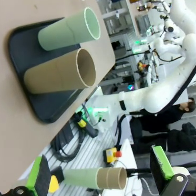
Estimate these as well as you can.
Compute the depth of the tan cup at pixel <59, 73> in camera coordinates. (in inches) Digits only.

14.6

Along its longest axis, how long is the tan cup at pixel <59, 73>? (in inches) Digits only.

6.5

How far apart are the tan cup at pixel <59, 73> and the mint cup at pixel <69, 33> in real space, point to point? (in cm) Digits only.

12.7

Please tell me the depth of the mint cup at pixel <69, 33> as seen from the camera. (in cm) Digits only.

44.3

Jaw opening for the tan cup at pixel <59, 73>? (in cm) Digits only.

7.0

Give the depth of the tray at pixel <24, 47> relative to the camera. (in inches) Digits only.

17.1

